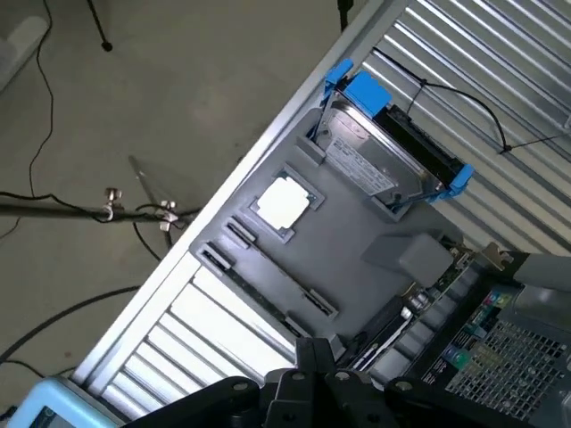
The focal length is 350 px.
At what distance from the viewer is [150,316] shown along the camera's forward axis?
37.4 centimetres

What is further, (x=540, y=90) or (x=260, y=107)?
(x=260, y=107)

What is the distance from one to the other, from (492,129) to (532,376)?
257 mm

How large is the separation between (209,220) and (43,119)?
48.32 inches

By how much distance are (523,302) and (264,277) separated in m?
0.24

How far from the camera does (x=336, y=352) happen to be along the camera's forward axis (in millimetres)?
332

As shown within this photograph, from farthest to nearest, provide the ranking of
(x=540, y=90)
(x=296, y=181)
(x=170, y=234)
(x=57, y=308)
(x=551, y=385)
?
1. (x=57, y=308)
2. (x=170, y=234)
3. (x=540, y=90)
4. (x=296, y=181)
5. (x=551, y=385)

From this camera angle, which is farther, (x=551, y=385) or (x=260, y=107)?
(x=260, y=107)

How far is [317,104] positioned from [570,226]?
12.13 inches

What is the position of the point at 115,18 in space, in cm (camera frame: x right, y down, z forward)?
(-61.8, -73.1, 126.8)

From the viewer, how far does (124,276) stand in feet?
3.97

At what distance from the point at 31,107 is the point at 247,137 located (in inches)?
31.10

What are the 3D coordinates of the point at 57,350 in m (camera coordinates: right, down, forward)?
(-0.788, 0.460, 1.203)

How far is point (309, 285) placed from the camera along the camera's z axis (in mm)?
367

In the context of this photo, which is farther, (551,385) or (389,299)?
(389,299)

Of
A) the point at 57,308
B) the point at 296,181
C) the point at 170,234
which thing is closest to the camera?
the point at 296,181

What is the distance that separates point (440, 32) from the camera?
392 millimetres

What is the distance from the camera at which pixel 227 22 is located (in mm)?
1264

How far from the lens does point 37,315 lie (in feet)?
3.97

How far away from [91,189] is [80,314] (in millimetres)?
437

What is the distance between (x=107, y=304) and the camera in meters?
1.21

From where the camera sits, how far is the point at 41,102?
4.104 ft

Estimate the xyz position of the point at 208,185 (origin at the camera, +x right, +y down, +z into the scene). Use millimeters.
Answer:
(-266, -115, 1223)
